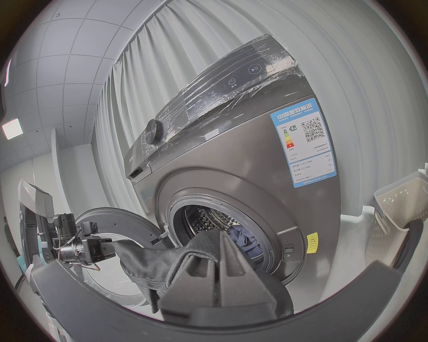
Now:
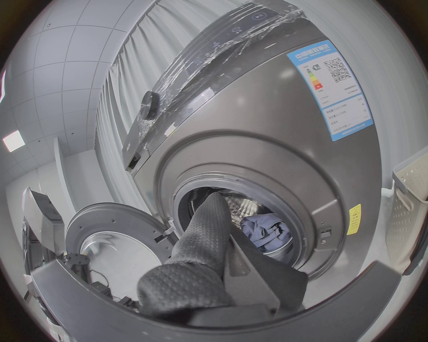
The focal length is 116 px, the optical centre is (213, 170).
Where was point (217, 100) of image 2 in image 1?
[210, 145]
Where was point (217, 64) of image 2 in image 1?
[212, 114]
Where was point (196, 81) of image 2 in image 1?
[194, 125]
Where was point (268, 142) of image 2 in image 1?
[245, 181]
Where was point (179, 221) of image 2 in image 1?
[173, 228]
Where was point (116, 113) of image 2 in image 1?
[116, 112]
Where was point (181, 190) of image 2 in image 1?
[177, 204]
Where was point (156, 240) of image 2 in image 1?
[152, 242]
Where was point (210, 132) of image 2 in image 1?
[203, 167]
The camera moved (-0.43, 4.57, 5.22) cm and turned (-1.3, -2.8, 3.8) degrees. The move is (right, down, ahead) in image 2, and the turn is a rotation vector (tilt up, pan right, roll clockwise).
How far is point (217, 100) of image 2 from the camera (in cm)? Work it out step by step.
In image 1: (210, 145)
Lens distortion: too large to triangulate
Depth ≈ 14.0 cm
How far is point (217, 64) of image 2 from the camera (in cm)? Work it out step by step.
In image 1: (212, 114)
Lens distortion: too large to triangulate
Depth ≈ 11.7 cm
